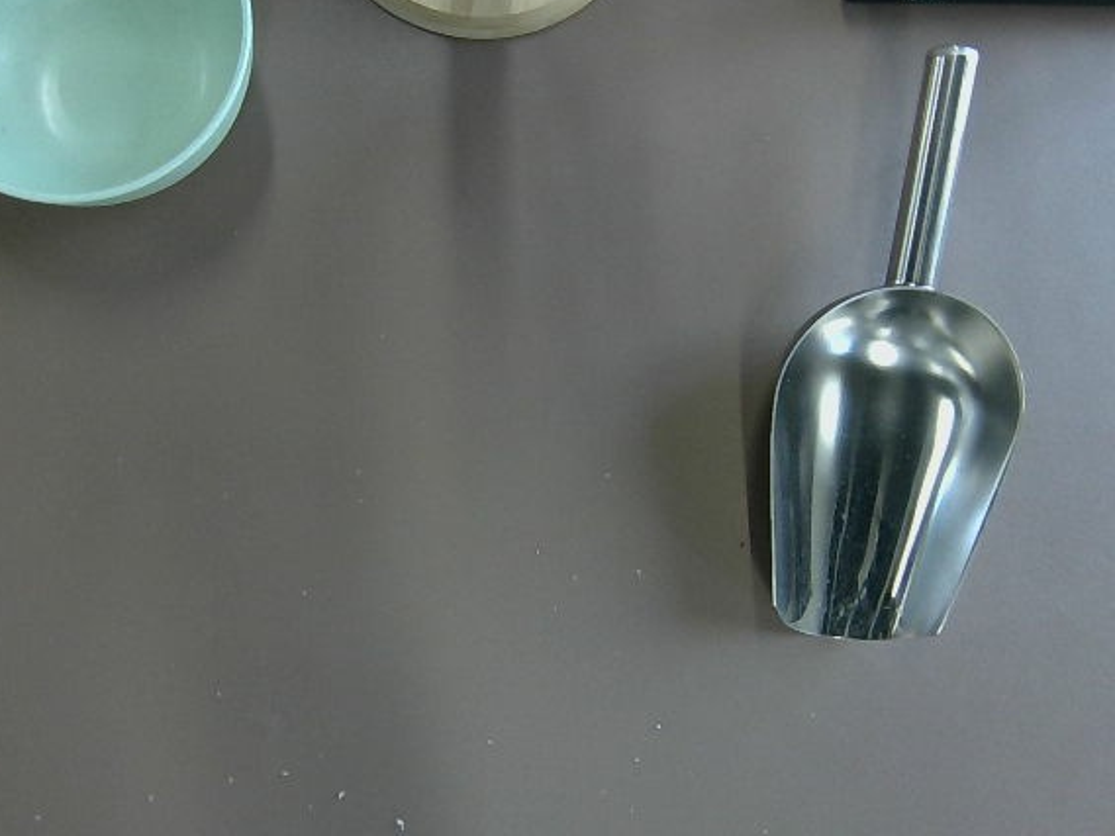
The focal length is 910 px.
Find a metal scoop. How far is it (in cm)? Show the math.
Position in the image: (898, 463)
Endpoints: (811, 320), (1022, 376)
Size in pixels = sqrt((1022 - 811)^2 + (376 - 320)^2) = 218 px
True size: about 8.3 cm
Distance = focal length * true size / size in pixels = 910 * 8.3 / 218 = 34.6 cm
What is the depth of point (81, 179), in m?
0.368
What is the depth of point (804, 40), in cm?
40.7
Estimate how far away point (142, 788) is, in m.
0.371
